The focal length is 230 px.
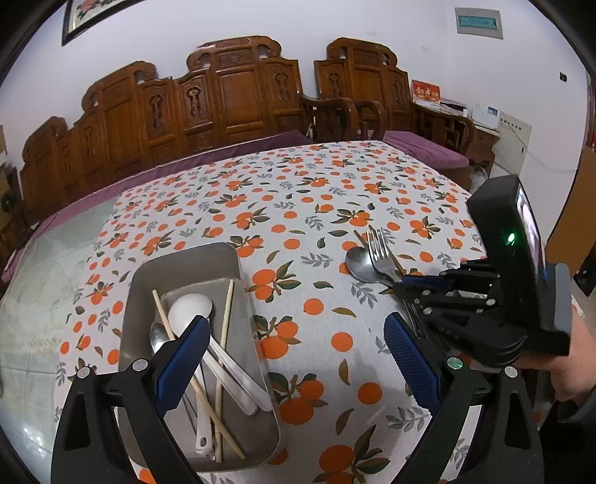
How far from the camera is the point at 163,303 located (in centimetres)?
23.6

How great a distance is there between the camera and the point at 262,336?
0.691ft

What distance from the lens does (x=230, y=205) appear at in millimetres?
393

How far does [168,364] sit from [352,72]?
157.4 cm

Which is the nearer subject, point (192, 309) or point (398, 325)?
point (398, 325)

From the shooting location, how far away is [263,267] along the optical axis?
278 millimetres

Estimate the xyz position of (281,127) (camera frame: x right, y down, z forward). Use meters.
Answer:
(-0.089, -0.695, 1.129)

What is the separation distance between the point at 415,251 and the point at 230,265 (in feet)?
0.791

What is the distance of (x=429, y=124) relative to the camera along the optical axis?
3.712ft

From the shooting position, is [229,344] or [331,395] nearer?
[331,395]

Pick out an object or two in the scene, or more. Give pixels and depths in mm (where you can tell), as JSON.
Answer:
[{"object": "fork", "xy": [380, 245], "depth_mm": 275}, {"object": "metal spoon", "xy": [158, 337], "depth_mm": 188}, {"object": "white spoon", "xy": [190, 307], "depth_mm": 205}, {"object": "metal tray", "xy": [242, 298]}]

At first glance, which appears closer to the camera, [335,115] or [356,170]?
[356,170]

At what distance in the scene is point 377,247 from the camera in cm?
27.0

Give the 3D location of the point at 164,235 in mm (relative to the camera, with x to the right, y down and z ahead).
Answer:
(-223, -30, 339)

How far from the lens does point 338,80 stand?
1.077 meters

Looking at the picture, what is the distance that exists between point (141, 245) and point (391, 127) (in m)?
1.553

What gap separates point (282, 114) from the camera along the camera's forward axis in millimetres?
1099

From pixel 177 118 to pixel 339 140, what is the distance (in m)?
0.868
